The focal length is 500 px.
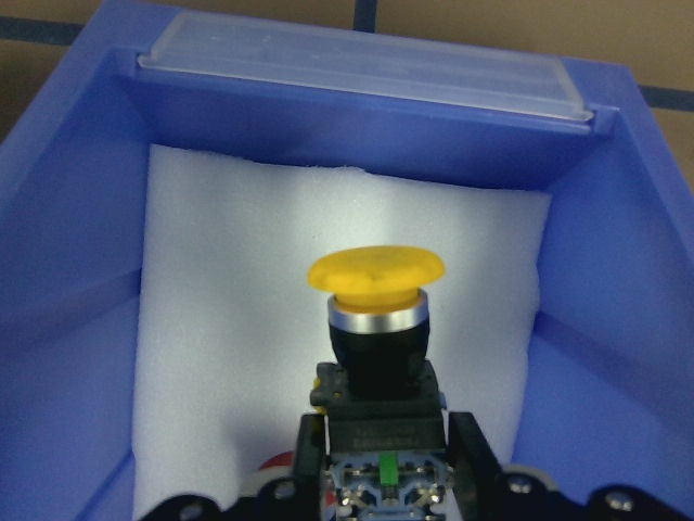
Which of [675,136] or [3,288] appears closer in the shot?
[3,288]

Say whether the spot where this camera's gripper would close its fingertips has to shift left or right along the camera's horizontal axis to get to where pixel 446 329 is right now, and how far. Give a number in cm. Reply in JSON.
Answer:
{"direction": "right", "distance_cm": 3.2}

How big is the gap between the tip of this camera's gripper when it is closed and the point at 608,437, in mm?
75

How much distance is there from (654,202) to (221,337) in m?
0.17

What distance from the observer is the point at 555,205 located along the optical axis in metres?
0.22

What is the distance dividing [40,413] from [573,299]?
0.19 m

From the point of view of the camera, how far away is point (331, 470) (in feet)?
0.47

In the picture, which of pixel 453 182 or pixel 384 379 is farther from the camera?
pixel 453 182

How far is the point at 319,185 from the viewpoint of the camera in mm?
215

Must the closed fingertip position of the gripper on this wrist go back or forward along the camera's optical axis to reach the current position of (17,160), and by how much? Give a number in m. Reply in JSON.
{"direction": "back", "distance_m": 0.027}

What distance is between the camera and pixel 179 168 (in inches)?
8.28

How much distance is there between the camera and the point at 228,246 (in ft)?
0.71

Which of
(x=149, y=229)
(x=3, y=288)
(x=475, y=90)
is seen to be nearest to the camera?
(x=3, y=288)

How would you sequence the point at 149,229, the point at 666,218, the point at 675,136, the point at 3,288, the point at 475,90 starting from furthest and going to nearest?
the point at 675,136 > the point at 149,229 > the point at 475,90 > the point at 666,218 > the point at 3,288

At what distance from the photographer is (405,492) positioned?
0.14 metres

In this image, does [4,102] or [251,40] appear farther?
[4,102]

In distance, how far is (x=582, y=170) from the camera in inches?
7.78

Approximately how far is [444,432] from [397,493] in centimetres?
2.3

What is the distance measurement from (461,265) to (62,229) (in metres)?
0.15

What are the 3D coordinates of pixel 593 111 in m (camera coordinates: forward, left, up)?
(0.181, -0.088, 0.054)

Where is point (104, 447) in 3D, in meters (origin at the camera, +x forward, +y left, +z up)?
(0.197, 0.096, -0.073)

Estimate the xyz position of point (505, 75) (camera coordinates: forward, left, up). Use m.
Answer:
(0.189, -0.059, 0.069)

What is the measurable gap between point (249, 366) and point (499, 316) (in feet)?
0.37

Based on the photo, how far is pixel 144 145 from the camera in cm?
20.2

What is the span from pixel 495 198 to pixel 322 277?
105 millimetres

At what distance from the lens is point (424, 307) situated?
14.8 centimetres

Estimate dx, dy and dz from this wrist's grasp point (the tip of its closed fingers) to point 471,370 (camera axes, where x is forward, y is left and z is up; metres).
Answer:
(0.069, -0.043, 0.008)
